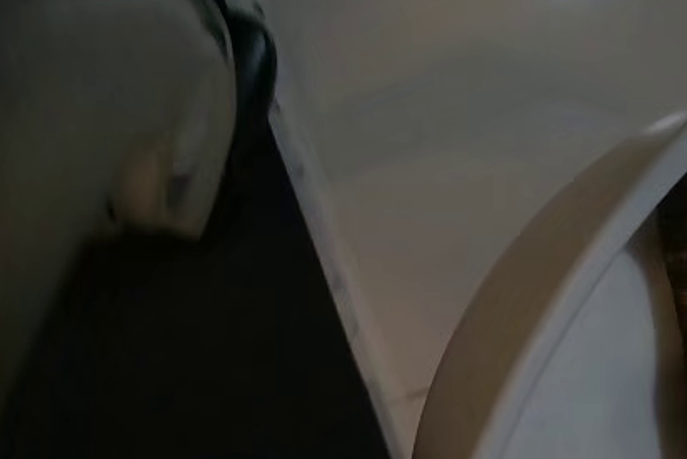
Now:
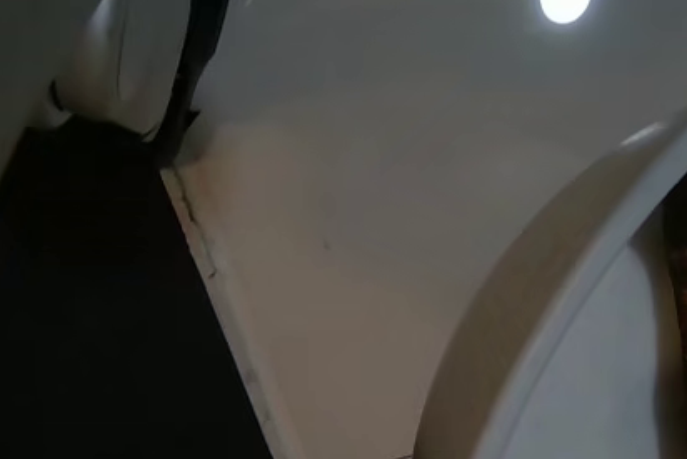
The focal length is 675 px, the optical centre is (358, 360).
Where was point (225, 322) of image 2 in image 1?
[309, 226]
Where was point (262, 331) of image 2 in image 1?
[347, 233]
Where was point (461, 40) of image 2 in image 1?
out of view
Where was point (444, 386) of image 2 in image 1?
on the gripper
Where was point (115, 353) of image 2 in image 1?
[196, 266]
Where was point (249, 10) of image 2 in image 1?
out of view
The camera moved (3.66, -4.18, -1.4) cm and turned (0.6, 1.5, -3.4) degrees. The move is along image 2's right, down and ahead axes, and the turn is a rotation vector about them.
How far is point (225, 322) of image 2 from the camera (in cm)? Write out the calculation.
Same point in image 1: (309, 226)
Lens distortion: small
With the camera's turn undone = (309, 226) rotated by (-0.6, -1.5, 3.4) degrees = (299, 230)
Disparity in y = 230 - 322 = -92 px
Pixels from centre = 230 - 360 = -130 px
Depth = (focal length · move down - pixels from centre · move ahead) / disparity = (675 · (-4.18) - (-130) · (-1.4)) / (-92) = (-2821.5 - 182) / (-92) = -3003.5 / (-92) = 32.6 cm
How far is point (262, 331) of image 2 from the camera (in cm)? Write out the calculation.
Same point in image 1: (347, 233)
Lens distortion: small
With the camera's turn undone = (347, 233) rotated by (-0.6, -1.5, 3.4) degrees = (337, 239)
Disparity in y = 239 - 331 = -92 px
Pixels from centre = 239 - 360 = -121 px
Depth = (focal length · move down - pixels from centre · move ahead) / disparity = (675 · (-4.18) - (-121) · (-1.4)) / (-92) = (-2821.5 - 169.4) / (-92) = -2990.9 / (-92) = 32.5 cm
